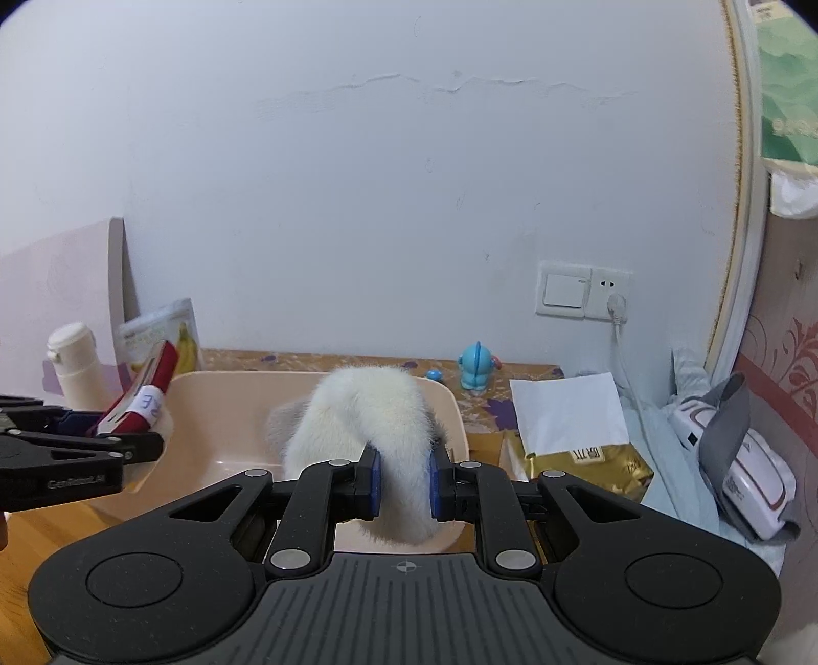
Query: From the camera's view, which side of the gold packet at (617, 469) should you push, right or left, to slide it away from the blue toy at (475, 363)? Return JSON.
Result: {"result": "left"}
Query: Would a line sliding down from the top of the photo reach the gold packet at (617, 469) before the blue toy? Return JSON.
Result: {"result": "no"}
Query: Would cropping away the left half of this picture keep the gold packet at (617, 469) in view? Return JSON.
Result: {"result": "yes"}
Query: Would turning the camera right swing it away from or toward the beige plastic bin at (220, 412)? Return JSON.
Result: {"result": "away from"}
